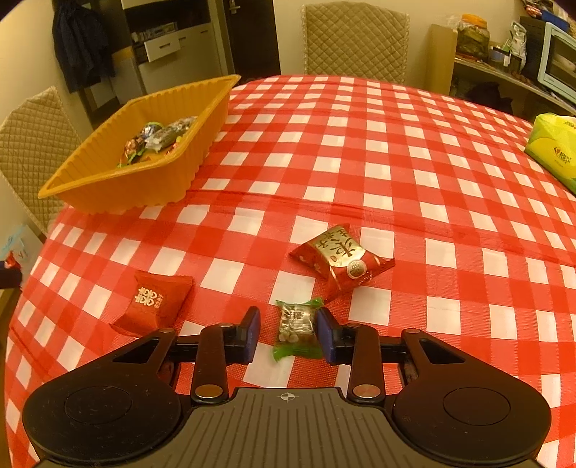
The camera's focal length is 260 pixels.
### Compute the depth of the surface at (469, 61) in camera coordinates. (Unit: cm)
Approximately 59.7 centimeters.

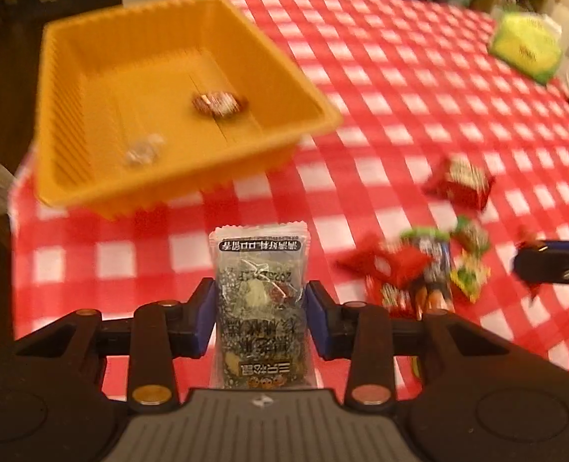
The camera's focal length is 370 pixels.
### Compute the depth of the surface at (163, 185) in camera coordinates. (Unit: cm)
Approximately 25.3 centimeters.

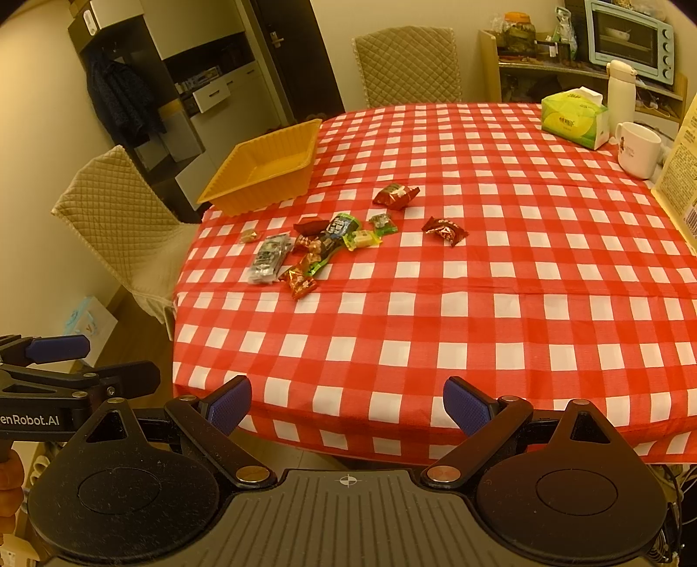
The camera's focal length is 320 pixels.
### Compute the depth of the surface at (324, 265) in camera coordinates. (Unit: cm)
Approximately 42.3 centimeters.

